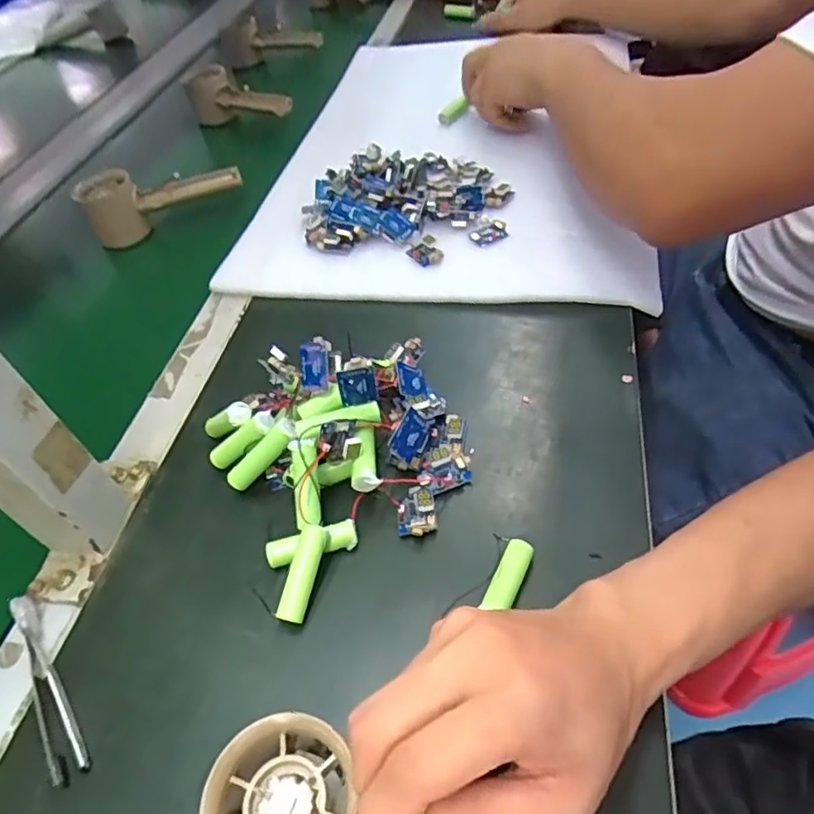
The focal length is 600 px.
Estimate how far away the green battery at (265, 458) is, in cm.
35.7
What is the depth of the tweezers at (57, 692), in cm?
30.4
